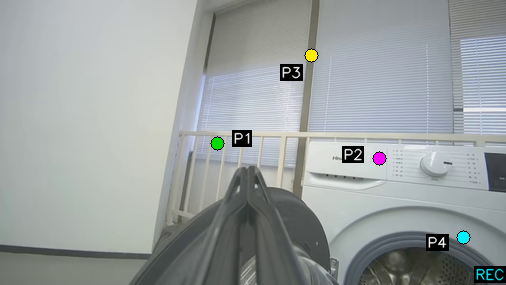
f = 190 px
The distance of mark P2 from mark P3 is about 128 centimeters.
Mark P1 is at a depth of 166 centimeters.
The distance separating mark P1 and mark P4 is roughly 150 centimeters.
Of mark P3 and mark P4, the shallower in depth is mark P4.
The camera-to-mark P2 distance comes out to 44 centimeters.
